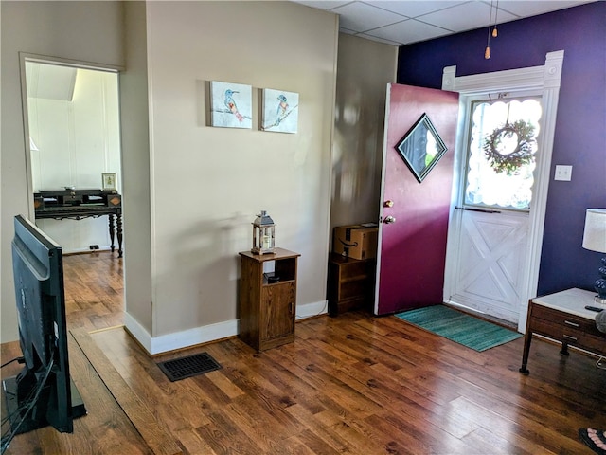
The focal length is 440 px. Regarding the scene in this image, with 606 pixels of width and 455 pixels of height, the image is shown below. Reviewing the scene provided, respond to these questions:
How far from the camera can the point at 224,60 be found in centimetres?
312

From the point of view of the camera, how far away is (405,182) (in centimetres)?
392

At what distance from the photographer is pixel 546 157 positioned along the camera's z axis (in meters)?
3.44

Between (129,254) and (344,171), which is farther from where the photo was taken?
(344,171)

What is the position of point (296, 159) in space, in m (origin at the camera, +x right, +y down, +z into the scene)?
(-0.05, -0.56, 3.60)

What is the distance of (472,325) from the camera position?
381 cm

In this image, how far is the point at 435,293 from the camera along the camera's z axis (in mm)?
4336

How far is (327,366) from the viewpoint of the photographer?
2986 mm

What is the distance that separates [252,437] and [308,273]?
1787mm

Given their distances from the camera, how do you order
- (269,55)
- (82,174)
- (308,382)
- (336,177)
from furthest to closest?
1. (82,174)
2. (336,177)
3. (269,55)
4. (308,382)

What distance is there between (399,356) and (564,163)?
1952mm

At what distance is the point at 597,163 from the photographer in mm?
3186

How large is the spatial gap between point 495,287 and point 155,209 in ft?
10.0

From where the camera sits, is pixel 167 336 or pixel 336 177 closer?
pixel 167 336

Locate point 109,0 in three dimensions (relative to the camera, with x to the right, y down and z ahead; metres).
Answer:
(-1.33, -1.56, 3.00)

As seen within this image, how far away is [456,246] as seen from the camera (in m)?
4.34

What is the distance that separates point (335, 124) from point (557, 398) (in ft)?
9.09

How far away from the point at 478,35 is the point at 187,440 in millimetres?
3858

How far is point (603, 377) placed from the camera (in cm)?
294

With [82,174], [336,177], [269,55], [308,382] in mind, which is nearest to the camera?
[308,382]

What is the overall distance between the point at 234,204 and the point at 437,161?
1.97m

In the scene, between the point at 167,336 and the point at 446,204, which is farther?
the point at 446,204

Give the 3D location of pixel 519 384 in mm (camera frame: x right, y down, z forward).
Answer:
(1397, 1012, 2816)
